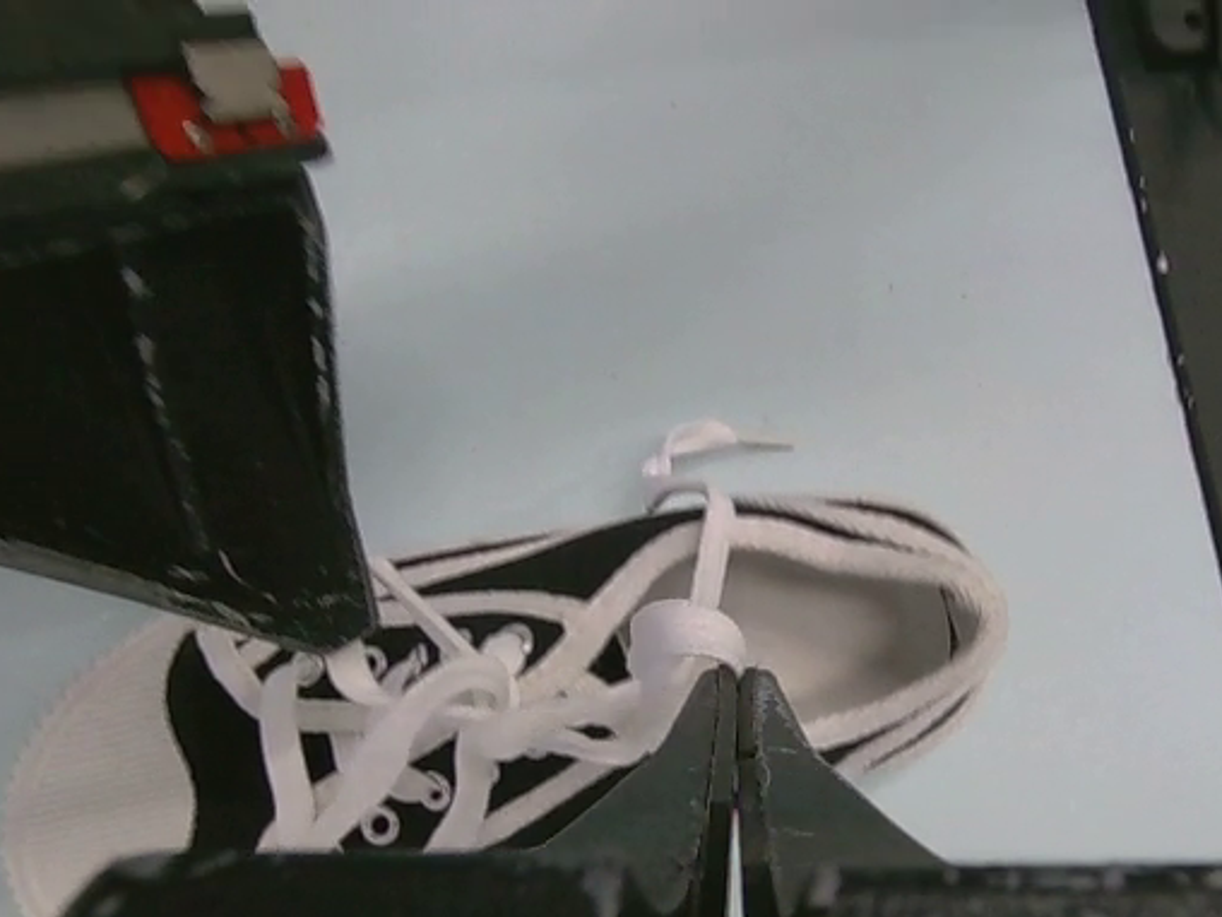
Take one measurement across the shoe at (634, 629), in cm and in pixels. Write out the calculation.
True size ≈ 22.3 cm
Edge pixels: (25, 754), (973, 561)
Size in pixels = sqrt((973 - 25)^2 + (754 - 561)^2) = 967 px
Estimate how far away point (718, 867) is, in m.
0.08
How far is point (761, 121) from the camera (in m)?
0.29
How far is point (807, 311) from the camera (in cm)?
28.7
